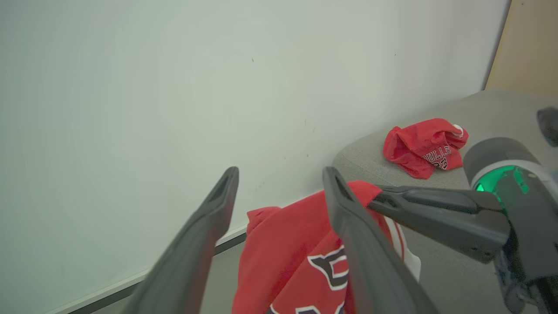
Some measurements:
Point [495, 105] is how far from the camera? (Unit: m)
0.769 meters
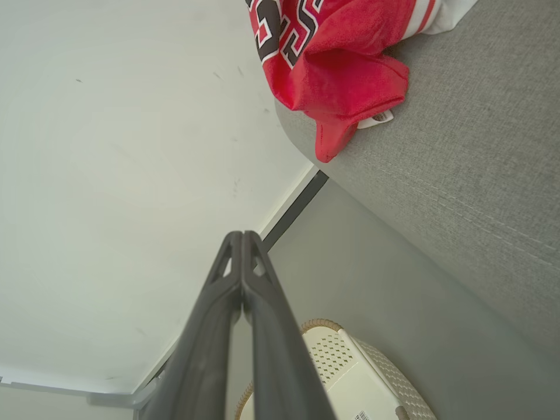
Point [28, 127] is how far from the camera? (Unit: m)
0.503 meters
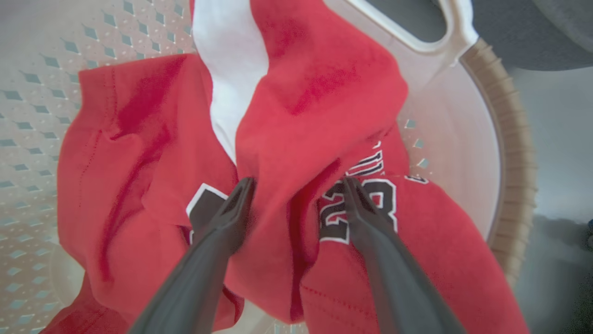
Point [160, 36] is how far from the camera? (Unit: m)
0.154 meters
